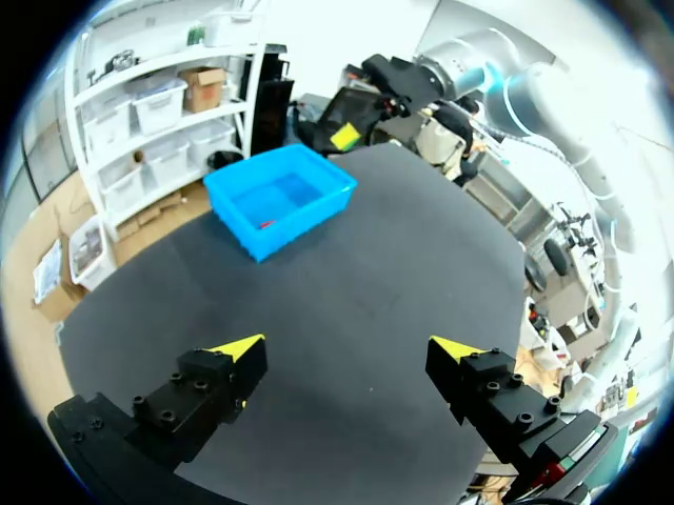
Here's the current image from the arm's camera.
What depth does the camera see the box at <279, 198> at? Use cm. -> Approximately 41.5 centimetres
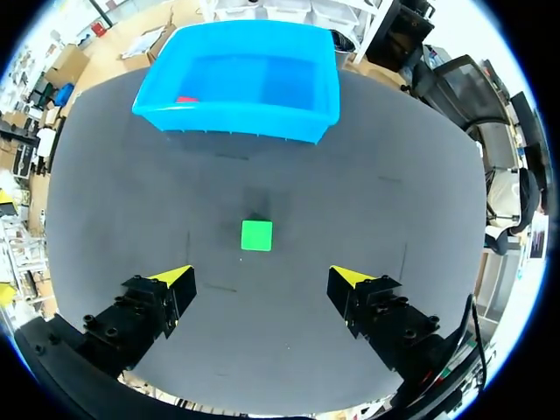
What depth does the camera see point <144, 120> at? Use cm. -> Approximately 21.8 centimetres
